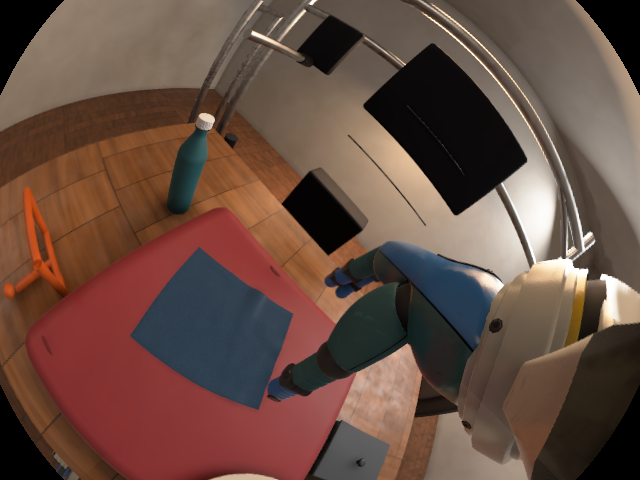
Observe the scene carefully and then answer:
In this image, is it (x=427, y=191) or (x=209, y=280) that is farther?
(x=427, y=191)

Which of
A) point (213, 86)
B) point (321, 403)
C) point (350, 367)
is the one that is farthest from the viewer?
point (213, 86)

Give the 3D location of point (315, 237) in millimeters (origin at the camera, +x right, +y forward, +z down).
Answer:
(-31, 1448, -17)

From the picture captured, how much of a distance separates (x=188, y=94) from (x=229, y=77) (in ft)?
2.031

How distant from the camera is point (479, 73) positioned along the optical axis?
1.074 metres

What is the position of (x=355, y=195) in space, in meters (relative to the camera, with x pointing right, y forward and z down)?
(0.373, 2.169, -0.468)

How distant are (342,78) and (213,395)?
232.5 centimetres

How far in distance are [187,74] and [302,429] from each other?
124.14 inches

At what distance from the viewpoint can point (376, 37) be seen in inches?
51.10

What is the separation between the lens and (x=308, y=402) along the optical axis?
0.892 ft

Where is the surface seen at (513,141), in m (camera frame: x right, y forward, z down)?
(0.860, 0.584, -0.438)

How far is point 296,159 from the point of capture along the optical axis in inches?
89.01

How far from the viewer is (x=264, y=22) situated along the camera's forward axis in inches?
60.22

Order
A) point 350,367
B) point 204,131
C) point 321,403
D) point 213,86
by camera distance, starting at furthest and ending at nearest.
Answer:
point 213,86 → point 321,403 → point 204,131 → point 350,367

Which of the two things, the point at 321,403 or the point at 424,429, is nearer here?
the point at 321,403

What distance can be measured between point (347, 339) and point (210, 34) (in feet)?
9.756

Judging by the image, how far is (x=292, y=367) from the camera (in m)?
0.109

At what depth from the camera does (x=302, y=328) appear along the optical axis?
1.150 ft

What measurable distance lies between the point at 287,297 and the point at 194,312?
0.167 meters

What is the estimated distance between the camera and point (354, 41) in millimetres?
503

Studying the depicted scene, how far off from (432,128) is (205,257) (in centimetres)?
95.9

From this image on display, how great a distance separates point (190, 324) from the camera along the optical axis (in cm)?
23.4

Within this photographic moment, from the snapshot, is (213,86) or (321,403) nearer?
(321,403)
